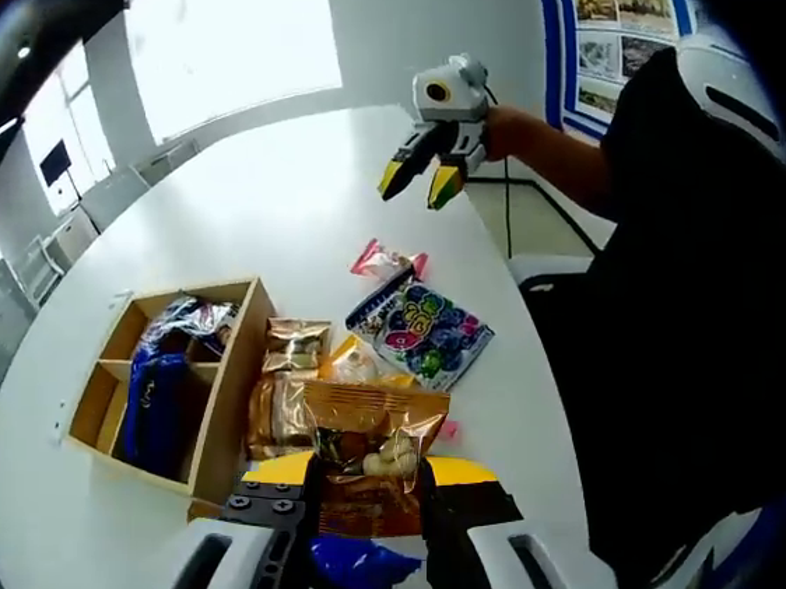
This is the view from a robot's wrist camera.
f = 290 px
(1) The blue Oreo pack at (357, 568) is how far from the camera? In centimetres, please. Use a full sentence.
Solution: The z-distance from the camera to the blue Oreo pack at (357, 568) is 10.9 centimetres.
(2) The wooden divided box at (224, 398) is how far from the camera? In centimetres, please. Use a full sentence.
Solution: The z-distance from the camera to the wooden divided box at (224, 398) is 19.3 centimetres.
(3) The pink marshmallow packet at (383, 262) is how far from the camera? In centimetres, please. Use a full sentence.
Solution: The z-distance from the camera to the pink marshmallow packet at (383, 262) is 29.1 centimetres.
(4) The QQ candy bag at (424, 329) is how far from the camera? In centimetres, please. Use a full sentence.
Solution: The z-distance from the camera to the QQ candy bag at (424, 329) is 24.3 centimetres.
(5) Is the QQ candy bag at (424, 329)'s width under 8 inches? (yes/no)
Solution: Yes
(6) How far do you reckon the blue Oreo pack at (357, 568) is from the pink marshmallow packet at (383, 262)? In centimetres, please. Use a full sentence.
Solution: The Euclidean distance from the blue Oreo pack at (357, 568) to the pink marshmallow packet at (383, 262) measures 26.0 centimetres.
